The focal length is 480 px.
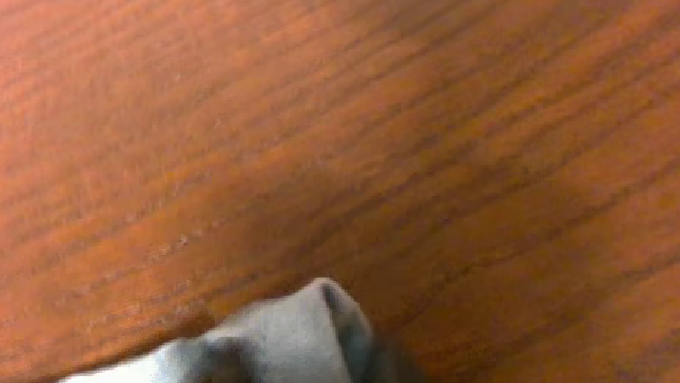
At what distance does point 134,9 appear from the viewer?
13.9cm

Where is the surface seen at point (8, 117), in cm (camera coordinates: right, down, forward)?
(-9.9, -2.2, 13.4)

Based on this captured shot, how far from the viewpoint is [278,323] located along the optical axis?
9.5 cm

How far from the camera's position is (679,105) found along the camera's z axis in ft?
0.358

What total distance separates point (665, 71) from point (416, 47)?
0.180 feet

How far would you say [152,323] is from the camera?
4.34 inches

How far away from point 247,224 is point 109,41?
0.073 m

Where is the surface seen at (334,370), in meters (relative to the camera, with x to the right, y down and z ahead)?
(-0.001, 0.034, 0.089)

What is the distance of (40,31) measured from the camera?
5.61 inches

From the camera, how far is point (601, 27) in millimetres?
117

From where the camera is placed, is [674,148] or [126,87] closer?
[674,148]

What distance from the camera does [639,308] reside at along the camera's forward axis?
98 millimetres

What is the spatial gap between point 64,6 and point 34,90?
2.9cm

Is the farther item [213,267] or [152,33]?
[152,33]

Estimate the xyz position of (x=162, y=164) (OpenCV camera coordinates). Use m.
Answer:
(-0.047, -0.007, 0.123)

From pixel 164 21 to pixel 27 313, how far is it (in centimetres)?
8.8

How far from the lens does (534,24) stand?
0.392 ft

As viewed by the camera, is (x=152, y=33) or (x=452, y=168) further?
(x=152, y=33)

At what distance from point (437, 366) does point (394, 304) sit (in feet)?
0.049

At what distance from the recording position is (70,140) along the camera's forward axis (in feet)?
0.423

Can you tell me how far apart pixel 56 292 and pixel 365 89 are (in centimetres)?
9.4
